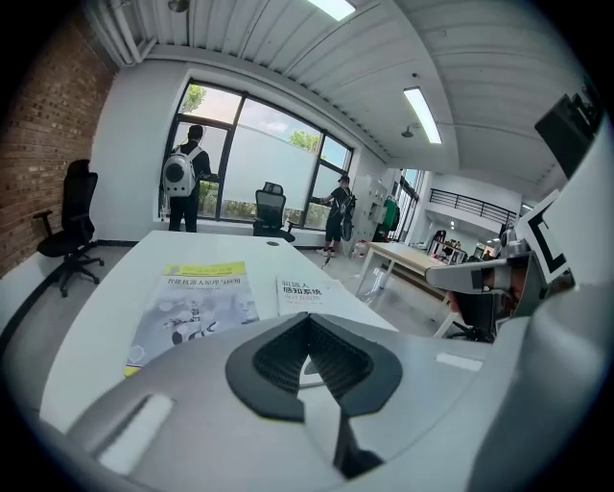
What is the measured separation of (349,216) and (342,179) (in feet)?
2.499

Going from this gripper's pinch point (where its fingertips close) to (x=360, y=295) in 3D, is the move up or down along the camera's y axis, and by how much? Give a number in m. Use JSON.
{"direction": "down", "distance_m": 0.653}

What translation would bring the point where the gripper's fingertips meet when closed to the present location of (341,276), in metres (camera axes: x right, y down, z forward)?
(0.539, 0.461, 2.061)

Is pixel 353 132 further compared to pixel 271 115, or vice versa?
pixel 353 132

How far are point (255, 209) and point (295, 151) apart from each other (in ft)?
4.238

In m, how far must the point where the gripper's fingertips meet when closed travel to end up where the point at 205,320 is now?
0.174

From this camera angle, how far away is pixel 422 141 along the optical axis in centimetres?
203.6

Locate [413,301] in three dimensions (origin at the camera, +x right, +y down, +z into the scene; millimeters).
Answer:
(1728, 930, 1901)

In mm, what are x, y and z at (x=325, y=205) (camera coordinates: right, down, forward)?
(451, -861, 3194)

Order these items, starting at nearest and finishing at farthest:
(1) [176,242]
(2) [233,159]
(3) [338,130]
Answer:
(1) [176,242]
(2) [233,159]
(3) [338,130]

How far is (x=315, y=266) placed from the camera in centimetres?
49.8

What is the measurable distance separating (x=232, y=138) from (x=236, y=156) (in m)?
0.276

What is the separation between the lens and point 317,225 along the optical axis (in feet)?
10.744

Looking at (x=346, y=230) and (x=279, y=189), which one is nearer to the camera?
(x=279, y=189)

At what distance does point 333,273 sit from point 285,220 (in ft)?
4.515

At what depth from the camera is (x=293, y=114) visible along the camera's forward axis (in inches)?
81.67

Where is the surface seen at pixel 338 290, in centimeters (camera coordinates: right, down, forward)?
(8.5, 12.6, 36.5)

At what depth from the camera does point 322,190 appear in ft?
9.894

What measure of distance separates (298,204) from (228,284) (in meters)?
2.717

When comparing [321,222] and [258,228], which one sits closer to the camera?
[258,228]

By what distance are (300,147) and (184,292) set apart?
2.916m

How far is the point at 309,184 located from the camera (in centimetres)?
279.7

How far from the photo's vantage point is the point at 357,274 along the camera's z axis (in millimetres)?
2339

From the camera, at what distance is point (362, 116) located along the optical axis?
2.070 meters

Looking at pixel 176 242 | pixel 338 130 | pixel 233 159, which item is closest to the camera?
pixel 176 242

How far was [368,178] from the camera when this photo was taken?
264.8cm

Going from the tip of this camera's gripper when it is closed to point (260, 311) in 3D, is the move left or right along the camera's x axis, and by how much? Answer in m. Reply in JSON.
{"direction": "left", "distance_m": 0.088}
